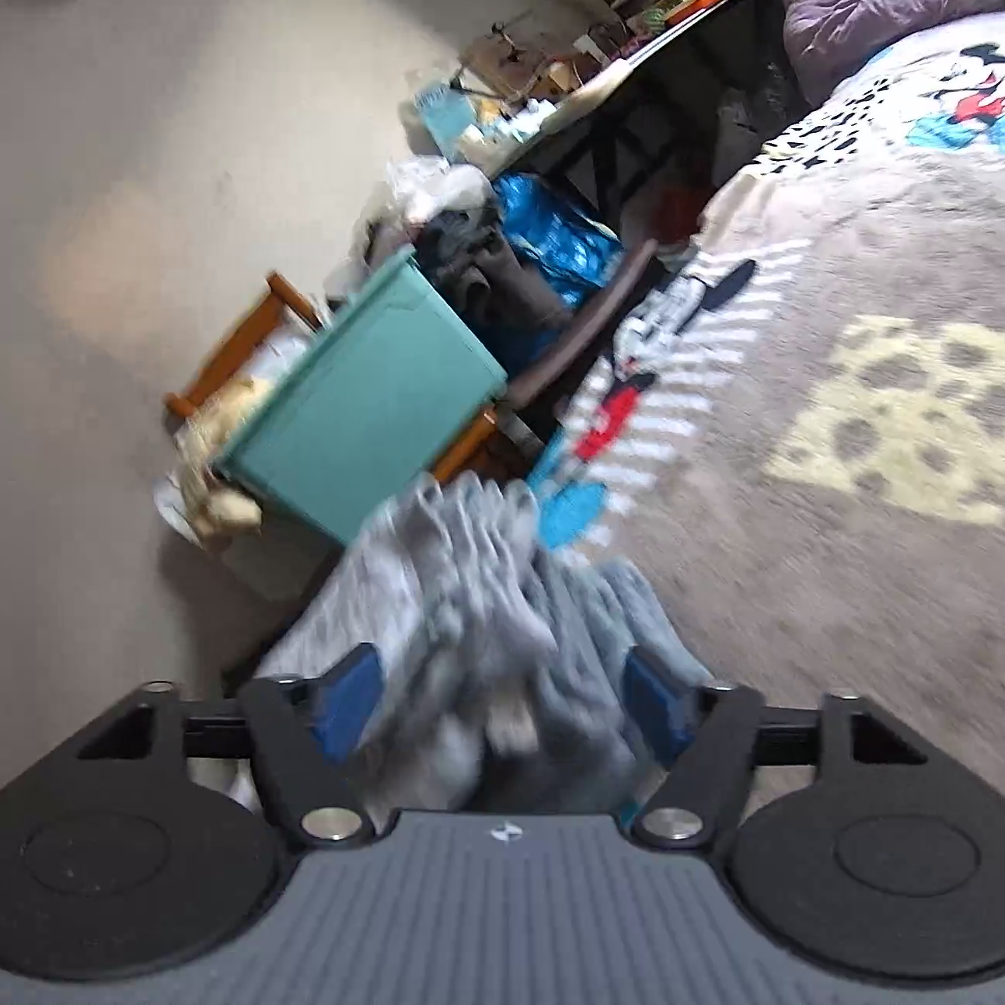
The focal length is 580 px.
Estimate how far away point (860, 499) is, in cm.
24.6
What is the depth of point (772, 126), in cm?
102.9
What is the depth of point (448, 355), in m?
0.936
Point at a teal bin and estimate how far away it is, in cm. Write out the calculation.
Pixel: (399, 375)
Endpoints: (274, 505), (455, 314)
Size in the image = sqrt((455 - 274)^2 + (505 - 314)^2) = 263 px
Physical size: about 43.1 cm
Depth = focal length * physical size / size in the image = 580 * 43.1 / 263 = 95.0 cm
